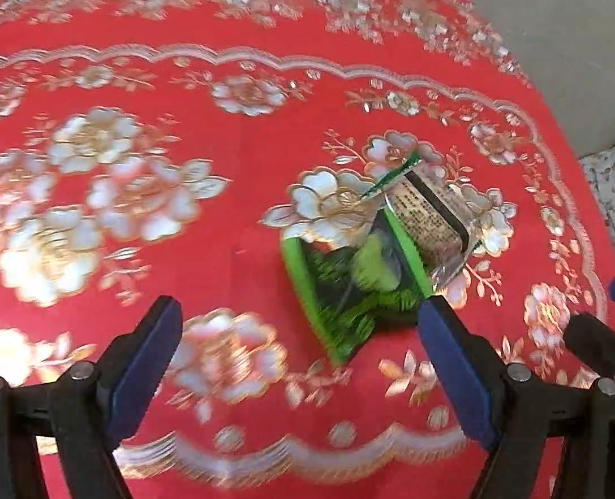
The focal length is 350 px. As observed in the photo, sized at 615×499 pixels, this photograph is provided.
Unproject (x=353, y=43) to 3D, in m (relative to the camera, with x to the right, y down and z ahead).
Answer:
(0.043, -0.182, 0.269)

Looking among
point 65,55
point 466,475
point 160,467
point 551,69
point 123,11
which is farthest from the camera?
point 551,69

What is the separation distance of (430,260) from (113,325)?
0.507 ft

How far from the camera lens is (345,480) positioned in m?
0.133

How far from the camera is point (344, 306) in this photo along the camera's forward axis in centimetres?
14.5

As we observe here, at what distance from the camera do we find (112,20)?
22.5cm

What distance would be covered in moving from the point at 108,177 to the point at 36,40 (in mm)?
199

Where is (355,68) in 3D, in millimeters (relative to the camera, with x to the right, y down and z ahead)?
(40, -146, 252)

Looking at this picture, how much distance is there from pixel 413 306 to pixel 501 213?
12.1cm

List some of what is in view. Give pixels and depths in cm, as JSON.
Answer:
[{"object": "red flowered tablecloth", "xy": [77, 74], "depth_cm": 19.2}, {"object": "green snack packet", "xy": [352, 289], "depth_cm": 14.4}]

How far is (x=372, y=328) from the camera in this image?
0.514 ft

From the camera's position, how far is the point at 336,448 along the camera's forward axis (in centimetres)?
13.9

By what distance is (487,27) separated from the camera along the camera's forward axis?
37.5cm

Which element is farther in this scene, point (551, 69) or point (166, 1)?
point (551, 69)

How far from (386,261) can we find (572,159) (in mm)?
289

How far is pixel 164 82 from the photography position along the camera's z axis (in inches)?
8.06

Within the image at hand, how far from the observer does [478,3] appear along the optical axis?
1.444 ft

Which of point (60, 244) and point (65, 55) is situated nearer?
point (60, 244)
